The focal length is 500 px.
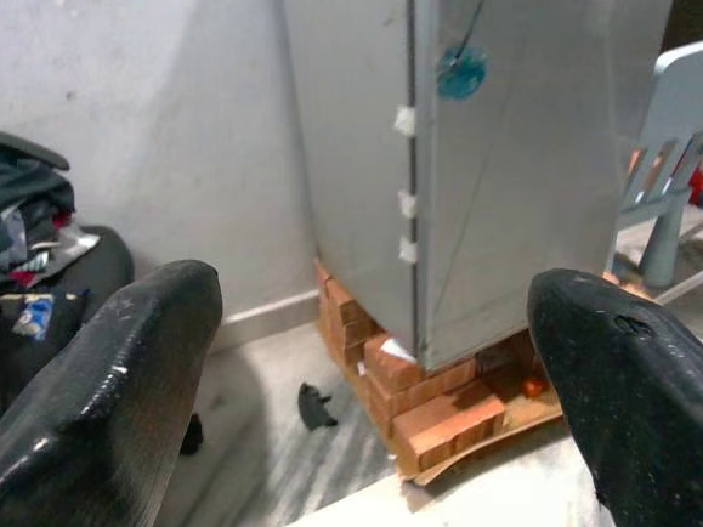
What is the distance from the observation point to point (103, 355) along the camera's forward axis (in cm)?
6.3

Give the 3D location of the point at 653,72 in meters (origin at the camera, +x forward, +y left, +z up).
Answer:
(0.810, -0.493, 0.313)

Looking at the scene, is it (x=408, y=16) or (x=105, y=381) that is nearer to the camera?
(x=105, y=381)

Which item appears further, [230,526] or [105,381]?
[230,526]

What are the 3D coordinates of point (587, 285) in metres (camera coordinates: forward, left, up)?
(0.087, -0.041, -0.004)

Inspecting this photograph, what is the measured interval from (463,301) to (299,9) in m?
0.564

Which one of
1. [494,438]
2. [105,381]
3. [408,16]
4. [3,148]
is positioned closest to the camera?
[105,381]

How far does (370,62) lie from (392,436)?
702 mm

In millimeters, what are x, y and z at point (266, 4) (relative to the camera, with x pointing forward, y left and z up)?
(925, 161, 491)

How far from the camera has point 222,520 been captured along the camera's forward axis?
0.908 metres

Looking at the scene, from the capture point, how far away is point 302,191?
3.771ft

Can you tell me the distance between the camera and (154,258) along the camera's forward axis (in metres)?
1.066

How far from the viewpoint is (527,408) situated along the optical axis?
1031 mm

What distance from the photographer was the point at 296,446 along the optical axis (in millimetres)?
1021

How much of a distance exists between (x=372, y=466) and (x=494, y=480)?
230 mm

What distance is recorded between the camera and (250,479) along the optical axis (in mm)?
969

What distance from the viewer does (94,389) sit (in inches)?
2.36

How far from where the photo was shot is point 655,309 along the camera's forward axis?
76 millimetres

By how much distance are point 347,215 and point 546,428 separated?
0.582 m

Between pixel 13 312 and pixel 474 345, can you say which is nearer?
pixel 13 312

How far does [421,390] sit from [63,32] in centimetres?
91.0

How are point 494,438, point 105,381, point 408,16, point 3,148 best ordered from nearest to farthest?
point 105,381 < point 408,16 < point 3,148 < point 494,438

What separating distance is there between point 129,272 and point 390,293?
44.5 centimetres
